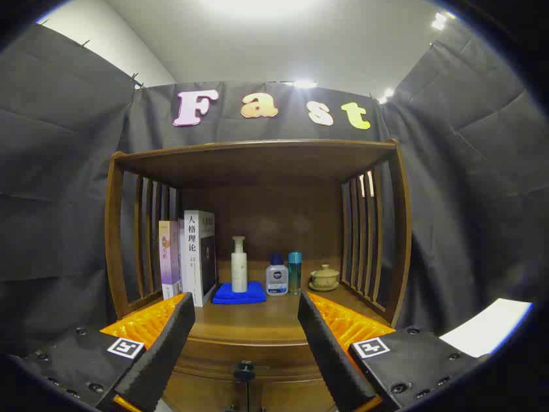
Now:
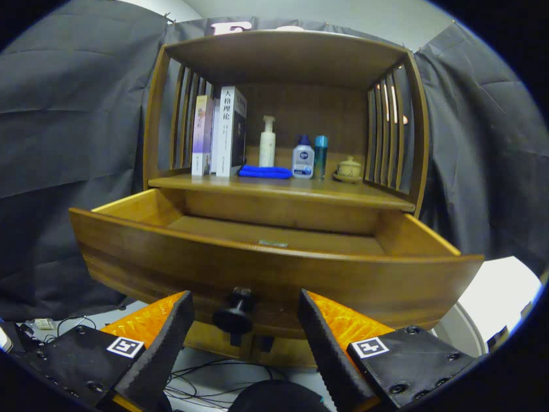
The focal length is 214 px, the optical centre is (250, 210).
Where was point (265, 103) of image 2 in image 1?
[232, 212]
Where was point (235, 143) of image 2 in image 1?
[205, 270]
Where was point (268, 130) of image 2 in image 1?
[238, 250]
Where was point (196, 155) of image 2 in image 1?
[166, 286]
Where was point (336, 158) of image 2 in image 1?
[311, 266]
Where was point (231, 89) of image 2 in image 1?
[195, 214]
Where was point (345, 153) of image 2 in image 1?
[320, 258]
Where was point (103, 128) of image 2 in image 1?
[70, 222]
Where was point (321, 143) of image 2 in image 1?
[295, 260]
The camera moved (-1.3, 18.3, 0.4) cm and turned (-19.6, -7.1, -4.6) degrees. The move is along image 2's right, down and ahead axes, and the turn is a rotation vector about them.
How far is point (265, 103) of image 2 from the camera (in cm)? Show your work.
In image 1: (232, 212)
Lens distortion: too large to triangulate
Estimated depth: about 63.5 cm
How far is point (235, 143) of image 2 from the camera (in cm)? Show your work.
In image 1: (205, 270)
Lens distortion: too large to triangulate
Estimated depth: about 52.9 cm
